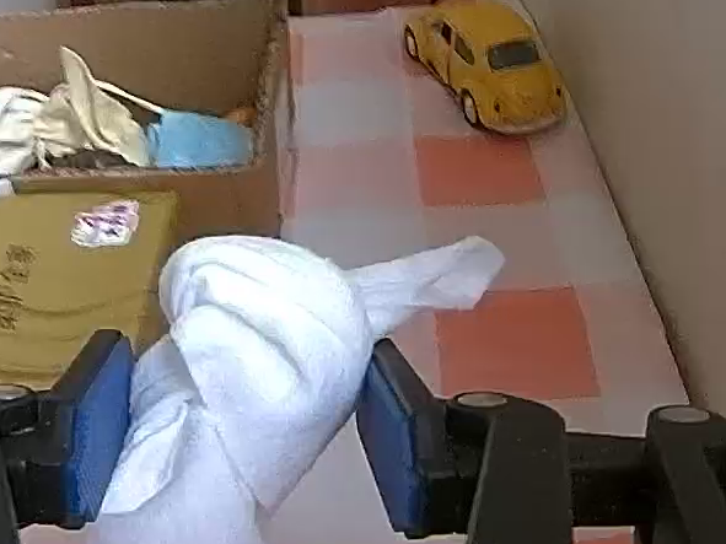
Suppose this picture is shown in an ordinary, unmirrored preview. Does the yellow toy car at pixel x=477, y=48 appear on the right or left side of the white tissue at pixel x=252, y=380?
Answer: Right
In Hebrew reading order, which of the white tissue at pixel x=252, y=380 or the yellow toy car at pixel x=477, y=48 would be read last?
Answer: The white tissue
